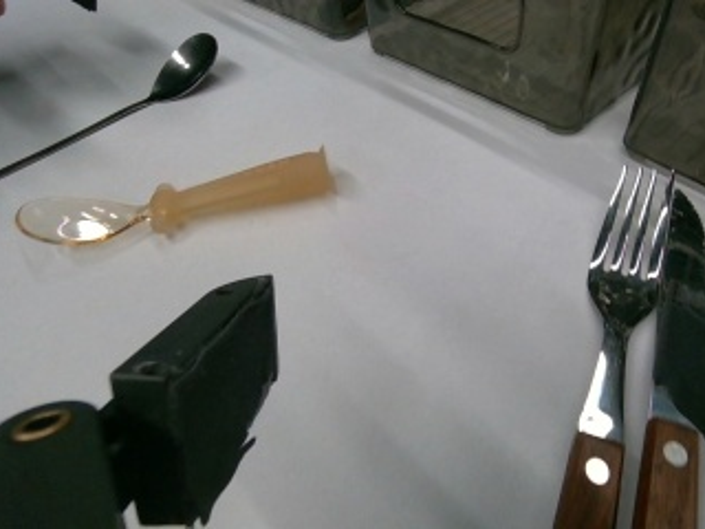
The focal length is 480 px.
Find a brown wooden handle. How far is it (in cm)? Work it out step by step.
Pixel: (666, 494)
Opposite edges: (642, 473), (697, 473)
Apparent size = 697 - 642 = 55 px
Real size ≈ 1.3 cm
Depth = focal length * real size / apparent size = 480 * 1.3 / 55 = 11.3 cm
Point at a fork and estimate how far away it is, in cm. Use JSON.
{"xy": [622, 281], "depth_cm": 16.9}
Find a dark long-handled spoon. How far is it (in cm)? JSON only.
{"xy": [186, 67], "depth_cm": 27.7}
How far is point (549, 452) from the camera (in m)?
0.135
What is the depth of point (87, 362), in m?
0.167
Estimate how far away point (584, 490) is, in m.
0.121
